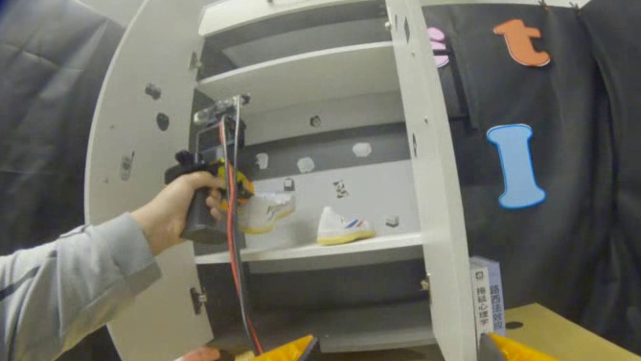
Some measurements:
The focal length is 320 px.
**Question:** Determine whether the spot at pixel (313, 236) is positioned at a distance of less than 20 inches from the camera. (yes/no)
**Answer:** no

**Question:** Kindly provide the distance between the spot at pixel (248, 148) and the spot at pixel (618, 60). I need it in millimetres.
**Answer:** 1345 millimetres

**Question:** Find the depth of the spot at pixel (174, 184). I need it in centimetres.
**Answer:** 37.1 centimetres

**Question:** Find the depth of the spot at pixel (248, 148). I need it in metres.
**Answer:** 0.899 metres

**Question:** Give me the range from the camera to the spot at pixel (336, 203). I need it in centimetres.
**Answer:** 84.1 centimetres

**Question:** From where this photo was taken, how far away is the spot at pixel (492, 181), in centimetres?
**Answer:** 85.9 centimetres

